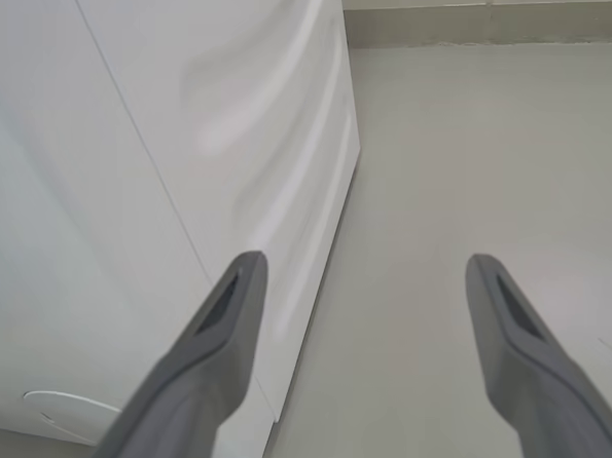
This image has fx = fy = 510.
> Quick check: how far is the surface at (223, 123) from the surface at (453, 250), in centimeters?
30.1 centimeters
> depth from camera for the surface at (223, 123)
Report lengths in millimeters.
287 millimeters
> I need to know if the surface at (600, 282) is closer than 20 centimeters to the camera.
no
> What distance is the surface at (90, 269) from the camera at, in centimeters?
21.5 centimeters
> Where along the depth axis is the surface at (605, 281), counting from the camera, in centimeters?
43.8 centimeters
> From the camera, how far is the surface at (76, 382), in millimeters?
326 millimeters
